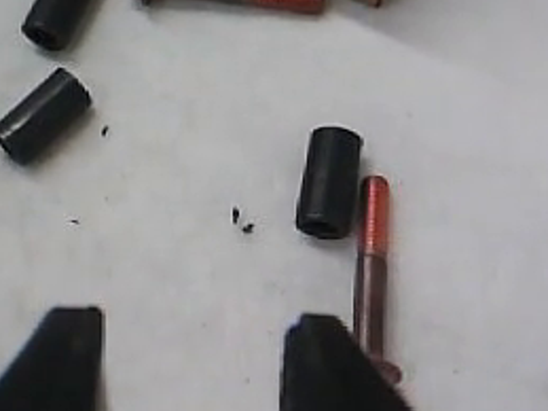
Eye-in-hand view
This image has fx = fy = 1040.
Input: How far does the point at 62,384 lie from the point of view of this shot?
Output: ~10.1 cm.
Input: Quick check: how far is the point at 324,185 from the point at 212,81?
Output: ~6.4 cm.
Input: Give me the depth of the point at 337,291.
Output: ~33.7 cm.
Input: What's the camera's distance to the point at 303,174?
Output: ~34.3 cm.
